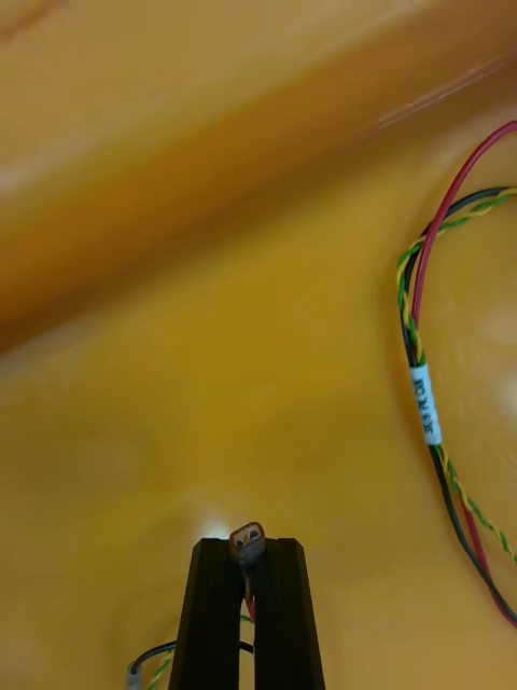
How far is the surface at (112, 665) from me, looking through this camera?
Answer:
Looks like 147 mm.
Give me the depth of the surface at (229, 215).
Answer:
Its depth is about 105 mm.
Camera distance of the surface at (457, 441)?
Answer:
122 mm or so.
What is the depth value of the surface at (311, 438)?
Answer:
The depth is 122 mm.
